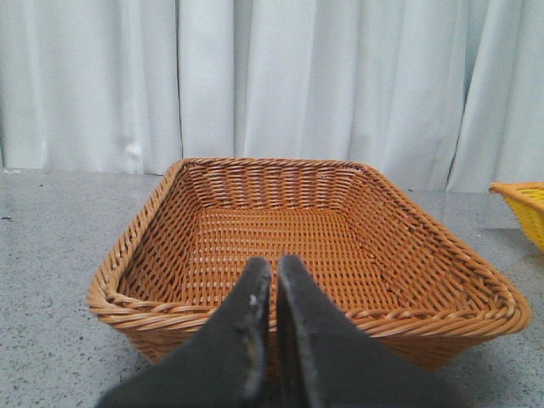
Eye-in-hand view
1. Which half of the photo would a careless crop have to discard to lose the part of the yellow basket located at column 524, row 197, left or right?
Right.
2. Would the test x > width / 2 evaluate to true for the brown basket located at column 403, row 278?
Yes.
